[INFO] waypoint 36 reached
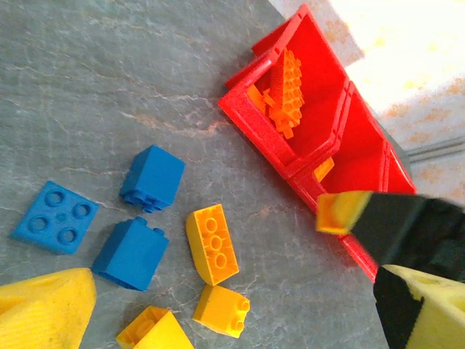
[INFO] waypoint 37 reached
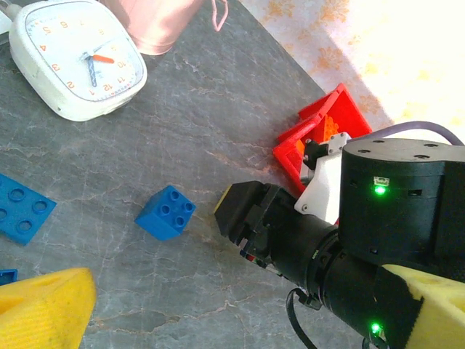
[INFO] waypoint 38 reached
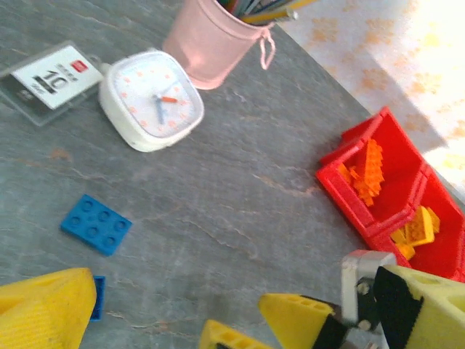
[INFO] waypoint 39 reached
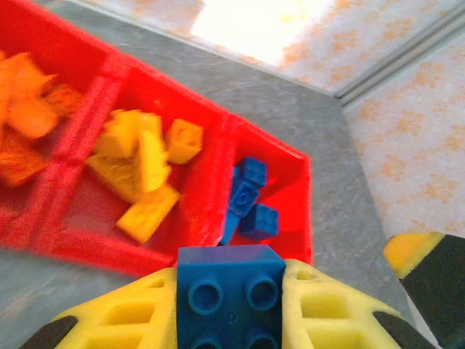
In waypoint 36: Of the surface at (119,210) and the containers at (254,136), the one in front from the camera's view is the surface at (119,210).
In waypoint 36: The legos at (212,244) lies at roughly 257 mm from the camera.
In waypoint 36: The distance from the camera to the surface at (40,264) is 181 mm.
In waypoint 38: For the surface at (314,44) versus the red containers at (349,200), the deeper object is the surface at (314,44).
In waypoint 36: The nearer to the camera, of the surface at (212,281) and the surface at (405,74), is the surface at (212,281).
